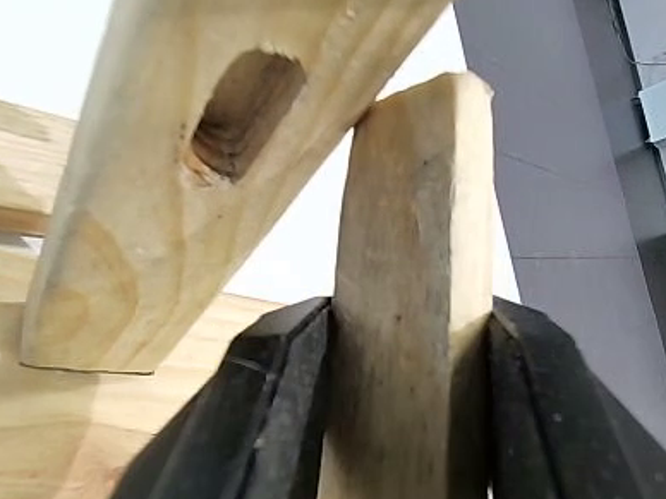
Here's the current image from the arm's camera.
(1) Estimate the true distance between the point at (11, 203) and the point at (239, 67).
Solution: 10.3 centimeters
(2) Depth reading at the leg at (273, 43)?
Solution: 7.3 centimeters
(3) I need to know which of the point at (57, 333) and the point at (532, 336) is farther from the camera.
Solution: The point at (57, 333)
